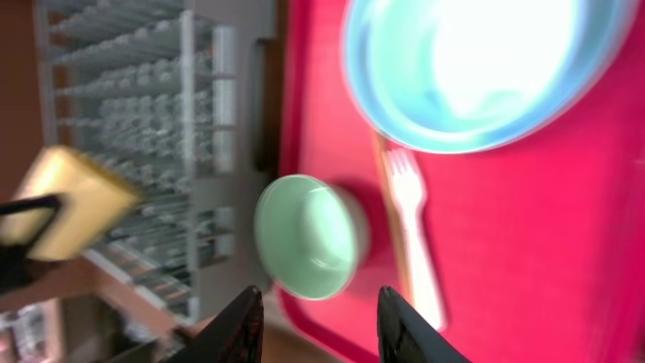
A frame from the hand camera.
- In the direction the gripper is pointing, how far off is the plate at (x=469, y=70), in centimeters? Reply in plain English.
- Measured along the approach axis, the fingertips are short of the plate at (x=469, y=70) by 18.5 cm.
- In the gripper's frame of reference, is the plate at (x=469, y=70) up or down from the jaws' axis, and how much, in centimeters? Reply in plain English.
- In gripper coordinates, the vertical correction needed to align with the plate at (x=469, y=70) is 4.6 cm up.
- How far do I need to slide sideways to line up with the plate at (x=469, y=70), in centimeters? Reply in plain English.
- Relative to the jaws, the side-to-side position of the plate at (x=469, y=70) is 11.1 cm right.
